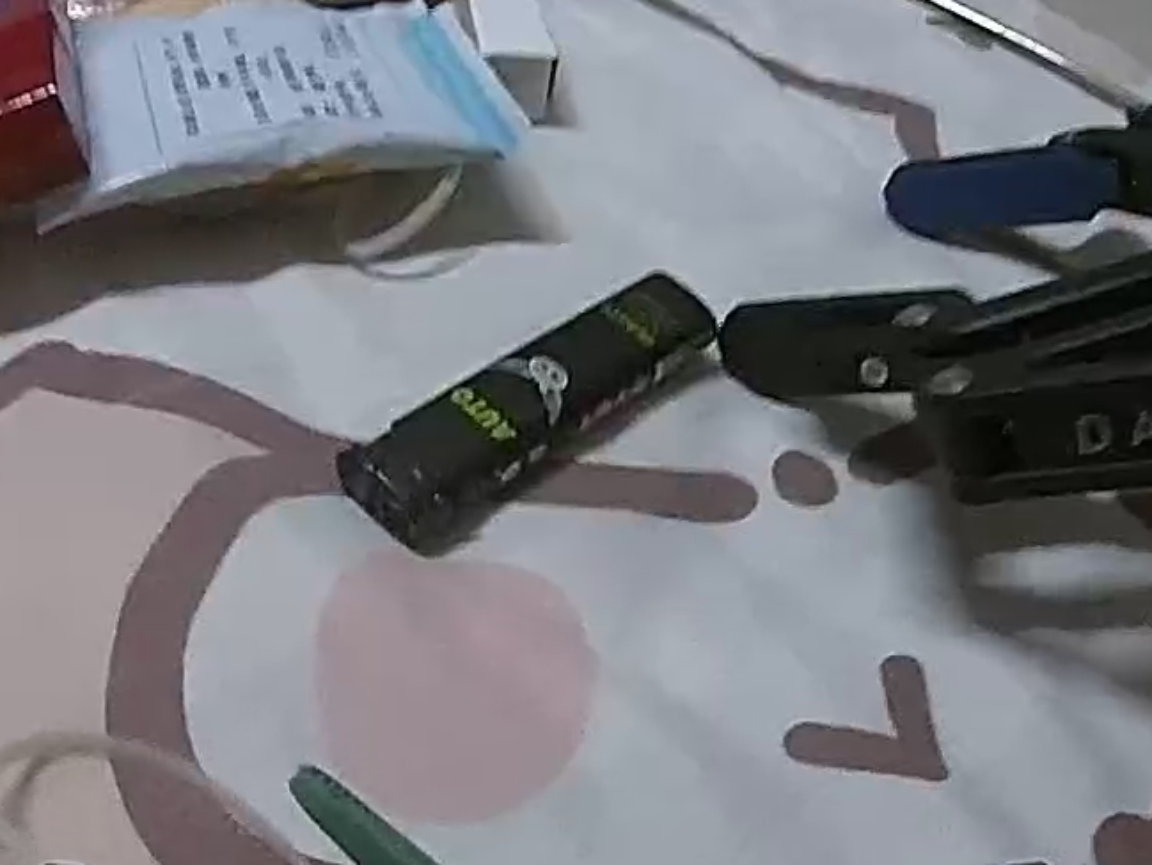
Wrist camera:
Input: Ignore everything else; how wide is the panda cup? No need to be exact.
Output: Can't see any panda cup
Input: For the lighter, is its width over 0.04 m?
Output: No
